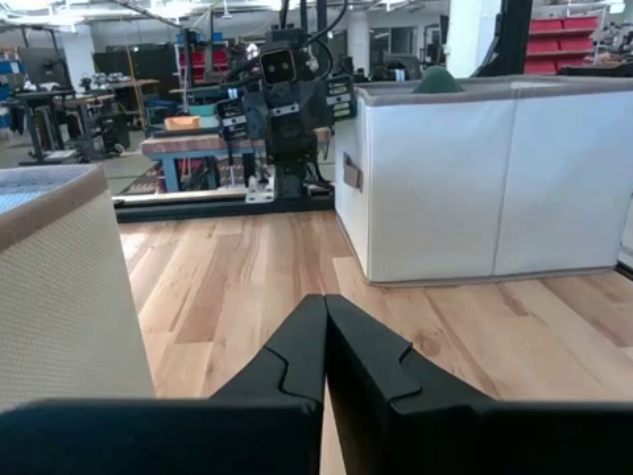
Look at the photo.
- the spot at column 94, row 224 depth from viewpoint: 0.157 m
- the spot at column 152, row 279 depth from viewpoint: 0.537 m
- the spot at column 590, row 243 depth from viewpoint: 0.494 m
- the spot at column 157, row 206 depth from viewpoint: 0.777 m
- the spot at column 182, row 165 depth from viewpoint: 1.813 m
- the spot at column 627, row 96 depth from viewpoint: 0.433 m
